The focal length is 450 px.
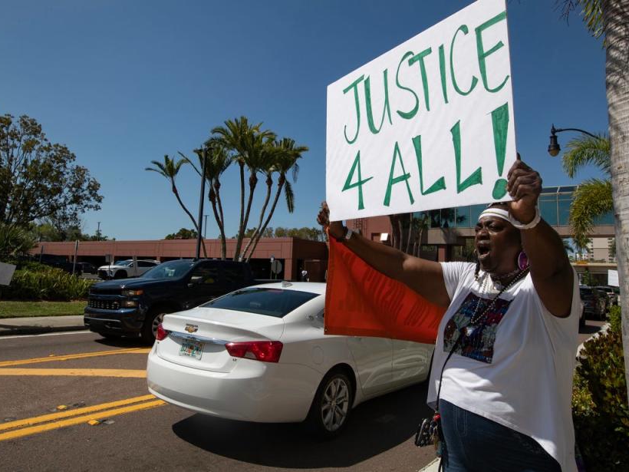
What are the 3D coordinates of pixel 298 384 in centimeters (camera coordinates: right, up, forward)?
(-14, -131, 400)

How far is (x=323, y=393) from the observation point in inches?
167

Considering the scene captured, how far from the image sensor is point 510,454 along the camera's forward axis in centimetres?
172

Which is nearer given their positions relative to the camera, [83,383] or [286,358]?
[286,358]

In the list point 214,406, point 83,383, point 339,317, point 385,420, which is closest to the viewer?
point 339,317

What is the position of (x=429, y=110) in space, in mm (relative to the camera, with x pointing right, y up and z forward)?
(594, 646, 2318)

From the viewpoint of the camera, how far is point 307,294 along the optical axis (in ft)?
16.9

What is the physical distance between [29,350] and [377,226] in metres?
34.9

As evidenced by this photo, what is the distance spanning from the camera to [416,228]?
1449 inches

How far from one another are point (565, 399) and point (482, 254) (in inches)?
25.4

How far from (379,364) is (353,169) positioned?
2.98 meters

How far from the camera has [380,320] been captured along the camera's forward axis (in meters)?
2.78

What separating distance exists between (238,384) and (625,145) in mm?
3156

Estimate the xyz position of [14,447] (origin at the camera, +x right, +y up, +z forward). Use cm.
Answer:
(-252, -178, 387)

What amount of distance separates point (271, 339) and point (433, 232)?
37.9 metres

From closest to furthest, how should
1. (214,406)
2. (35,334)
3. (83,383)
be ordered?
(214,406)
(83,383)
(35,334)

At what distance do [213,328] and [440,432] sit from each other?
261cm

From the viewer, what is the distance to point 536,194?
153 cm

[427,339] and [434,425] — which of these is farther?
[427,339]

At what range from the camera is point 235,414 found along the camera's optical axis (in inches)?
149

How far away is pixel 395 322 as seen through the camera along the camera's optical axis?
2777 millimetres

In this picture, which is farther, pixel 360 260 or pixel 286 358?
pixel 286 358

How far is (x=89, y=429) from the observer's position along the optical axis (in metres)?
4.35
